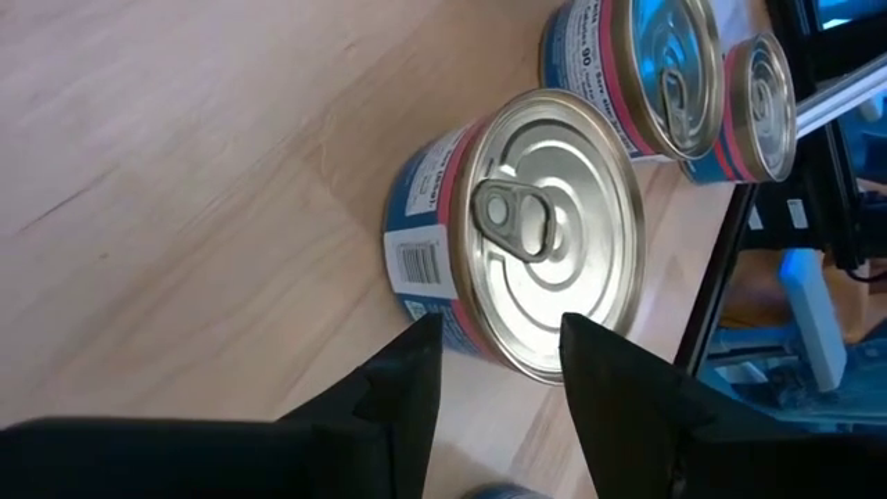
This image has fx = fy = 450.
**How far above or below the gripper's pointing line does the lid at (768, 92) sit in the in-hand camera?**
Up: 56 millimetres

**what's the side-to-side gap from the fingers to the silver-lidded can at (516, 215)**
Right: 7 millimetres

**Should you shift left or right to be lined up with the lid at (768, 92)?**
Right

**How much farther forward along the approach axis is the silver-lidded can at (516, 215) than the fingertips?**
Around 13 millimetres

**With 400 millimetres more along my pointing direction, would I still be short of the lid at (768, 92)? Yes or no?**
No

